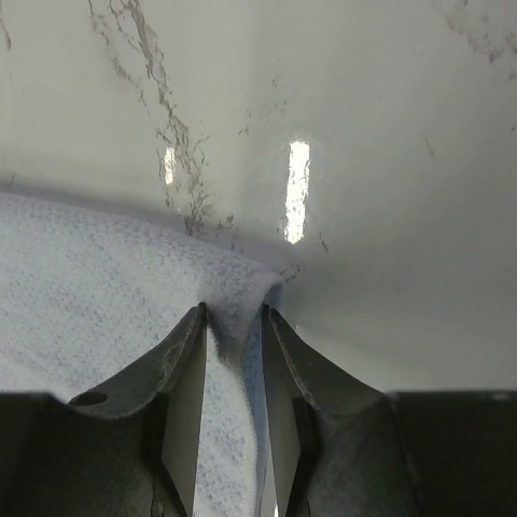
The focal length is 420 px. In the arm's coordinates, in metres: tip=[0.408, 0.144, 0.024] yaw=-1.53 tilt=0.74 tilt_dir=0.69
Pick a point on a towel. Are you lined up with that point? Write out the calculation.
Towel: at (38, 295)
Going straight down, the gripper lands at: (232, 318)
Offset right in the image ≈ -0.116 m
Offset up in the image ≈ -0.015 m, after correcting for the viewing angle (in raw pixels, the point is above the landing spot)
Image right, in the arm's axes = (cos(yaw), sin(yaw)) = (cos(-1.53), sin(-1.53)) = (0.041, -0.999)
Image up, in the arm's axes = (-sin(yaw), cos(yaw)) = (0.999, 0.041)
Move = offset right * image right + offset up * image up = -0.116 * (0.041, -0.999) + (-0.015) * (0.999, 0.041) = (-0.020, 0.115) m
New position = tip + move = (0.408, 0.144) + (-0.020, 0.115) = (0.388, 0.259) m
Distance to move = sqrt((-0.020)^2 + 0.115^2) = 0.117 m
Lined up (within 0.02 m)? 0.117 >= 0.02, so no
